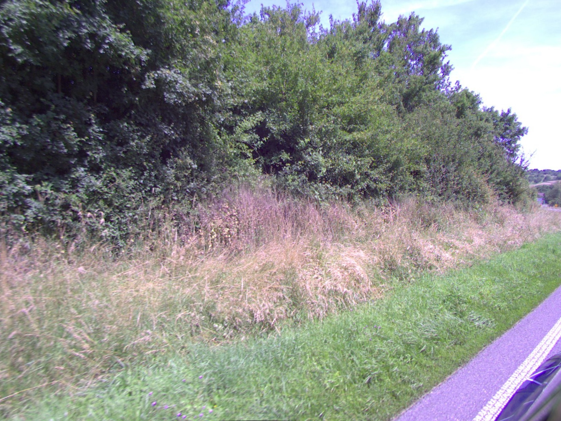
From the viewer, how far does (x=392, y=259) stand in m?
7.42

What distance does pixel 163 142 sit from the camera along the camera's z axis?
698cm

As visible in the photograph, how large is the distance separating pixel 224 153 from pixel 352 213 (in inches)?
193

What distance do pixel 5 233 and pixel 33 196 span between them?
889 millimetres

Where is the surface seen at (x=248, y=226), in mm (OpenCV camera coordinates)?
(-749, 355, 7932)

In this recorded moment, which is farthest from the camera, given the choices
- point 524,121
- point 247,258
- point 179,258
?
point 524,121

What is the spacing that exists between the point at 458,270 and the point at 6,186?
8781mm

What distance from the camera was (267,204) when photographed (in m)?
8.78

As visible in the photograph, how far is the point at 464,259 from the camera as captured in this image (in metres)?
9.74

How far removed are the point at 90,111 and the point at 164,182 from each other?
190cm

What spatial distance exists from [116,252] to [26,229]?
1.49 m

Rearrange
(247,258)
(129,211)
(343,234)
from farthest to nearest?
(343,234), (247,258), (129,211)

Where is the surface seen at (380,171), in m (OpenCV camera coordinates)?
(3.53, -1.34, 12.52)

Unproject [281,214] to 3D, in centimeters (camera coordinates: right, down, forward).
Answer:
(0, 8, 837)

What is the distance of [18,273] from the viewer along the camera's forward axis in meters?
5.02

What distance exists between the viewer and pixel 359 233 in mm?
10115

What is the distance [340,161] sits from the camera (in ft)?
34.2

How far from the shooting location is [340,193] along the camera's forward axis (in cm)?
1065

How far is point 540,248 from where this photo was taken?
37.8 feet

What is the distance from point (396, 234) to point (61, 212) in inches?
268

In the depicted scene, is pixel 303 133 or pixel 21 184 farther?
pixel 303 133

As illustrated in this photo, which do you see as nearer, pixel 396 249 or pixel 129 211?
pixel 129 211

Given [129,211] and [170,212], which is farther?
[170,212]
